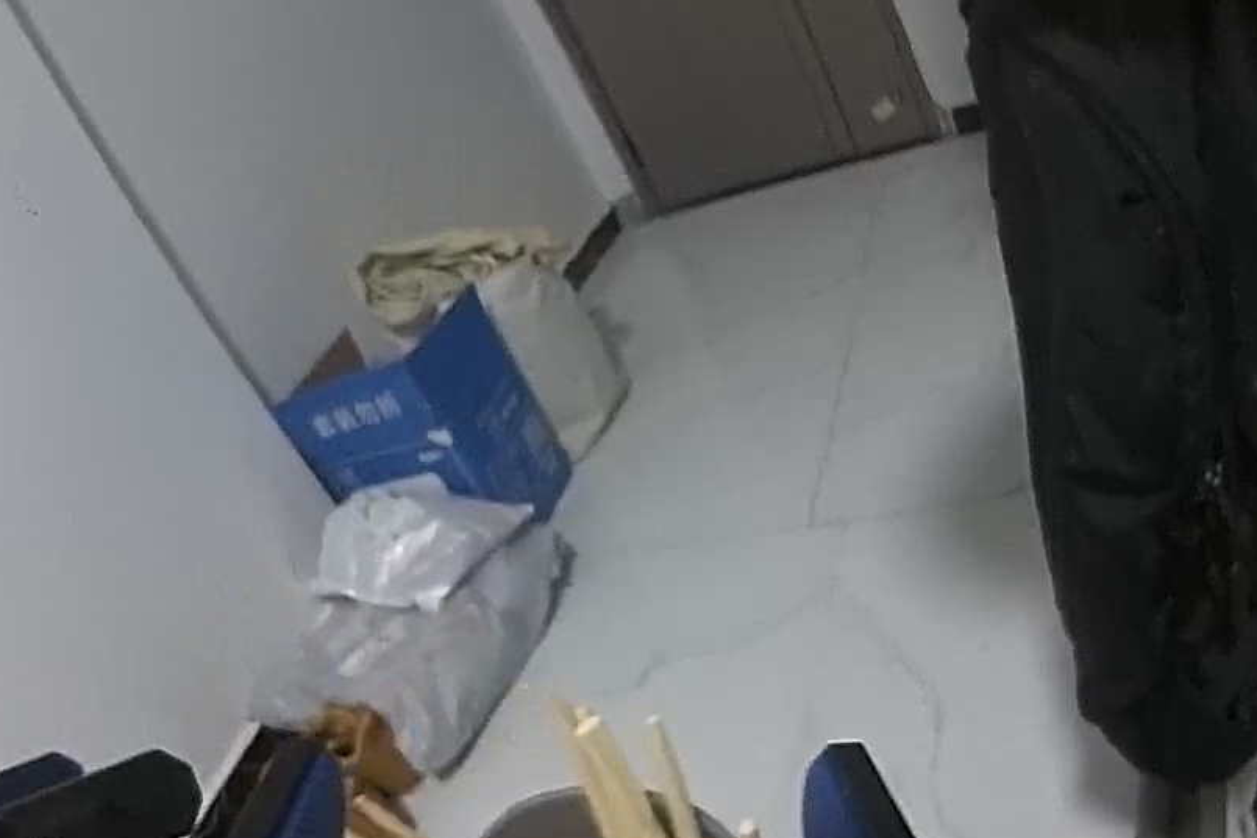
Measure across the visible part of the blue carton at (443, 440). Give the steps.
Real size: about 30.4 cm
Endpoints: (368, 486), (530, 389)
Apparent size = sqrt((530 - 368)^2 + (486 - 389)^2) = 189 px
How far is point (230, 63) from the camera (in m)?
1.473
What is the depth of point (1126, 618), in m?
0.392
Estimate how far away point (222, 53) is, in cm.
145.6
